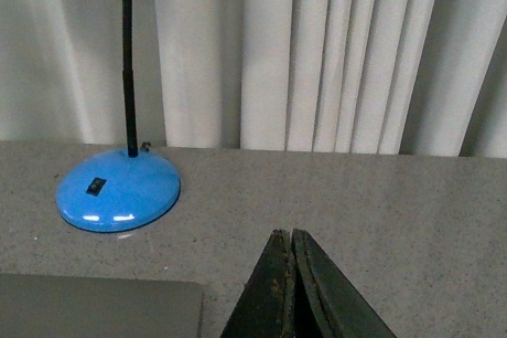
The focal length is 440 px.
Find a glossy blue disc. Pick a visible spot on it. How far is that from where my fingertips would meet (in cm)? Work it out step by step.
Where the fingertips would meet: pixel (276, 243), depth ≈ 10.0 cm
Glossy blue disc: pixel (115, 191), depth ≈ 47.2 cm
Ahead = object depth - fingertip depth = 47.2 - 10.0 = 37.2 cm
Right of the fingertips ≈ -14.5 cm
Down from the fingertips ≈ 2.8 cm
Distance = √(ahead² + right² + down²) = √(37.2² + (-14.5)² + 2.8²) = 40.0 cm
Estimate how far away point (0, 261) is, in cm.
42.2
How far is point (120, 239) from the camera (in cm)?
44.9
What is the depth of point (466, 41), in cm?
50.6
